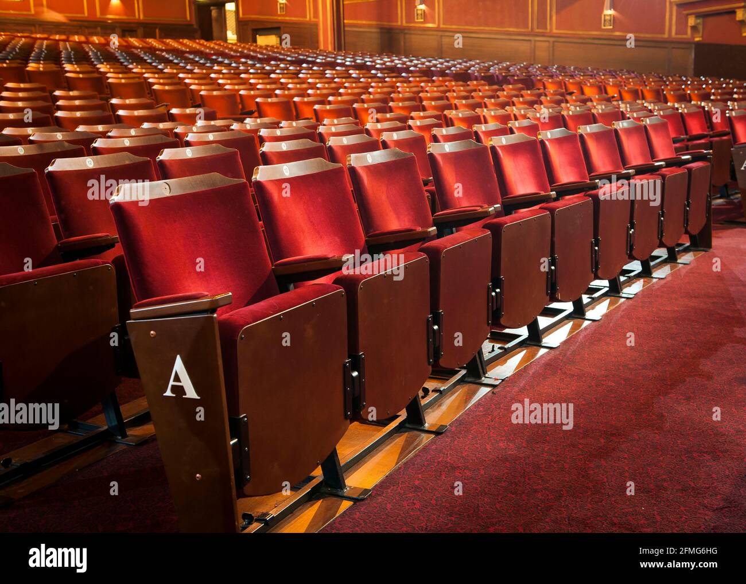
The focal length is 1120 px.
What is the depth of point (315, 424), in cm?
345.8
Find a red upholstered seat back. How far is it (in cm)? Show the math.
Location: (194, 241)
Endpoints: (111, 209), (271, 268)
Apparent span = sqrt((271 - 111)^2 + (268 - 209)^2) = 171 px
True span ≈ 54.0 cm
Distance = focal length * true span / apparent span = 1120 * 54.0 / 171 = 353.7 cm
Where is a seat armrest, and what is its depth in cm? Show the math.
Location: (181, 307)
Endpoints: (129, 315), (232, 299)
Apparent span = sqrt((232 - 129)^2 + (315 - 299)^2) = 104 px
True span ≈ 27.9 cm
Distance = focal length * true span / apparent span = 1120 * 27.9 / 104 = 300.5 cm
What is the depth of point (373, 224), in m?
4.585
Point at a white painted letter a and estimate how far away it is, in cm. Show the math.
Location: (181, 380)
Endpoints: (176, 355), (187, 397)
Apparent span = sqrt((187 - 176)^2 + (397 - 355)^2) = 43 px
True span ≈ 11.6 cm
Distance = focal length * true span / apparent span = 1120 * 11.6 / 43 = 302.1 cm
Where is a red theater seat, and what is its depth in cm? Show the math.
Location: (232, 330)
Endpoints: (158, 183), (306, 476)
Apparent span = sqrt((306 - 158)^2 + (476 - 183)^2) = 328 px
True span ≈ 99.2 cm
Distance = focal length * true span / apparent span = 1120 * 99.2 / 328 = 338.7 cm
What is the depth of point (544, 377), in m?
4.662
